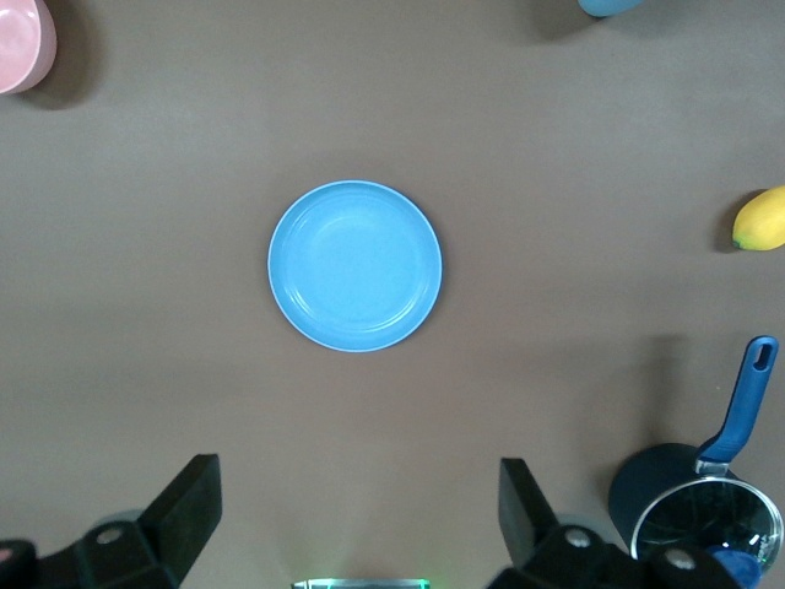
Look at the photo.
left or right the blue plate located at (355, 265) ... Left
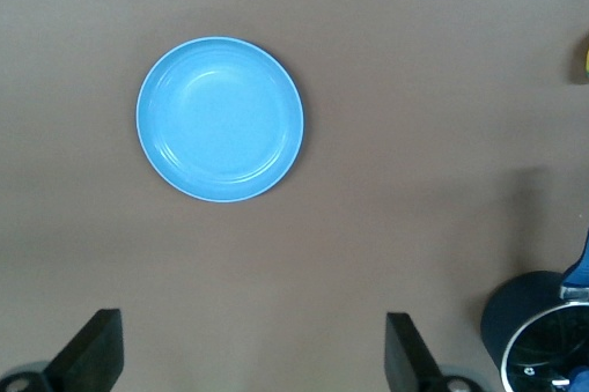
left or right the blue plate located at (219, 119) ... Left
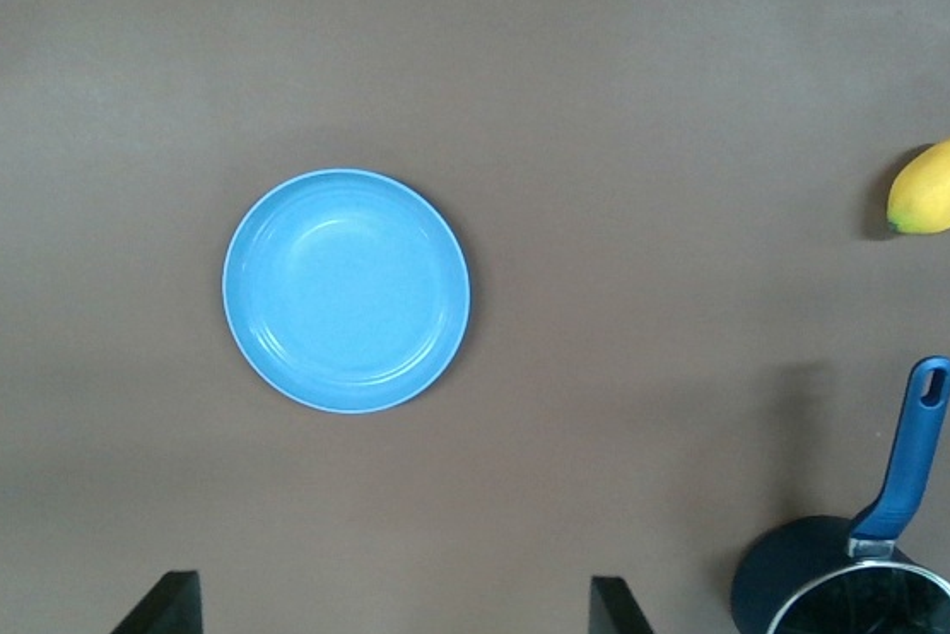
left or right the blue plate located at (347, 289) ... Left
